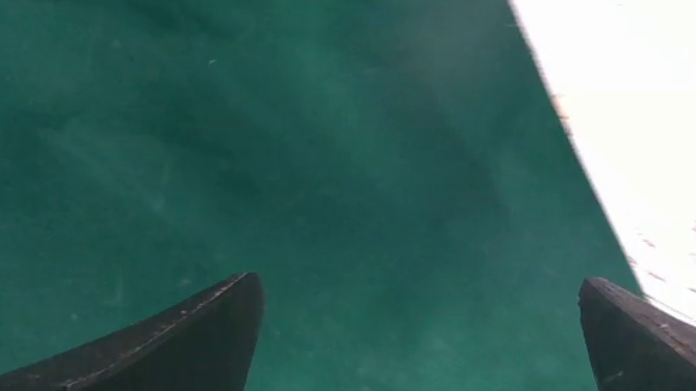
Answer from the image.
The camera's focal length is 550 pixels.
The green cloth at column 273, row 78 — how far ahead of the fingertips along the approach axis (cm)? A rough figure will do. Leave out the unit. 6
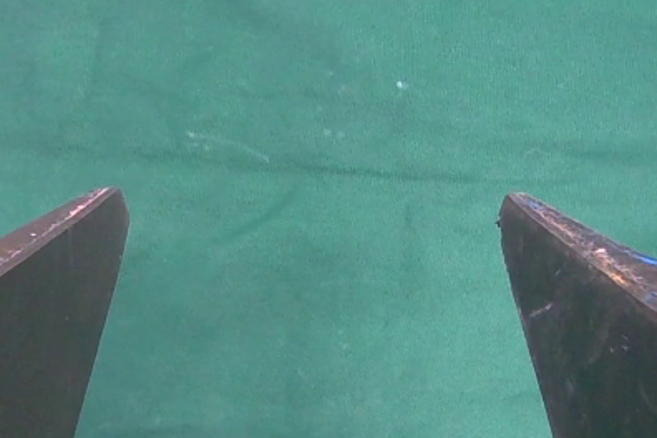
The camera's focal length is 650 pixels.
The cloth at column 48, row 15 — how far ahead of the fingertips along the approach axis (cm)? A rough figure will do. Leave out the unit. 11
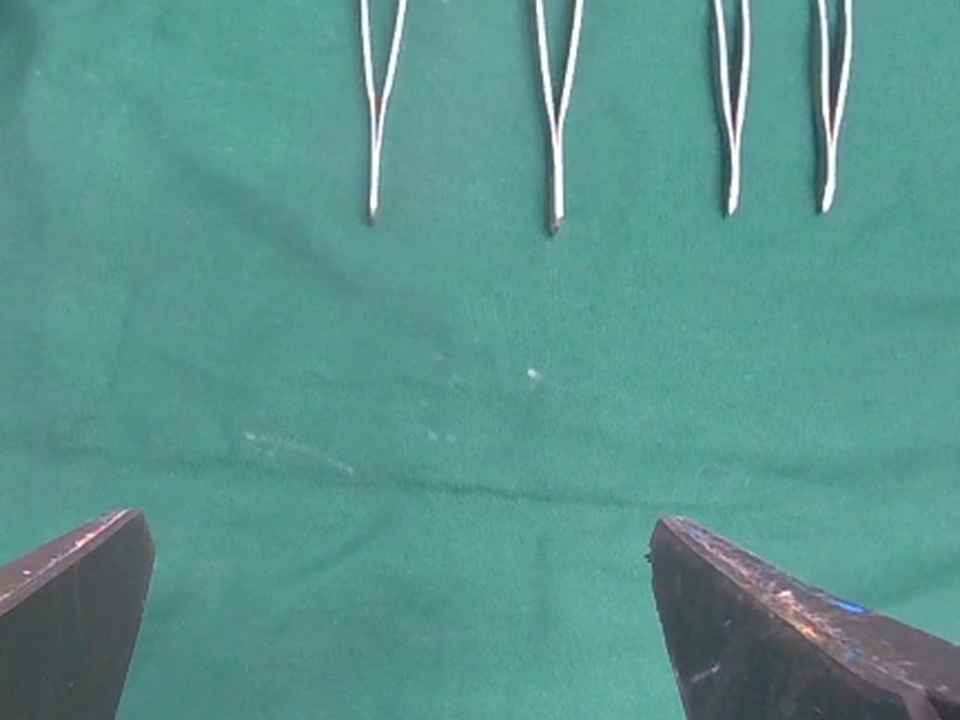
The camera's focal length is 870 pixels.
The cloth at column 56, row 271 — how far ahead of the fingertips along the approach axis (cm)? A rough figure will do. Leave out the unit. 11
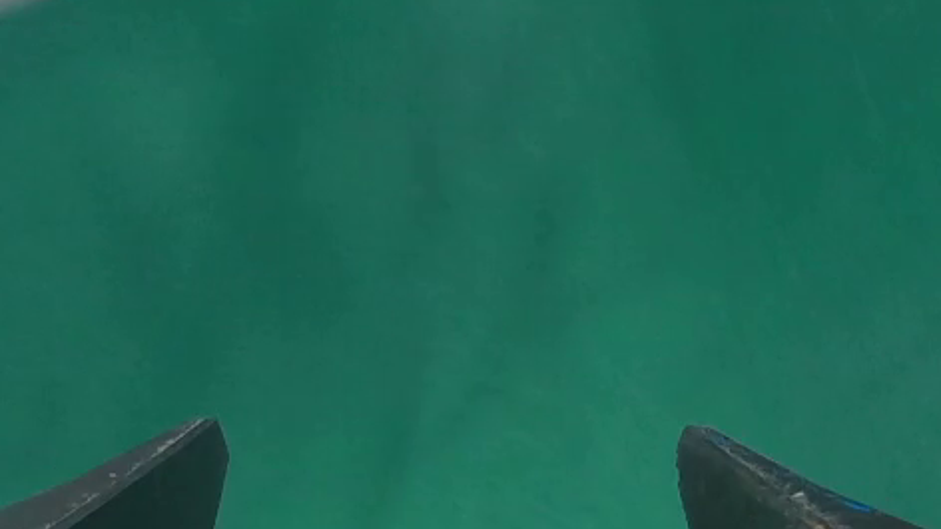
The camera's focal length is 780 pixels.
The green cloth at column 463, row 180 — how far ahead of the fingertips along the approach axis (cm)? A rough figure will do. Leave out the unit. 13
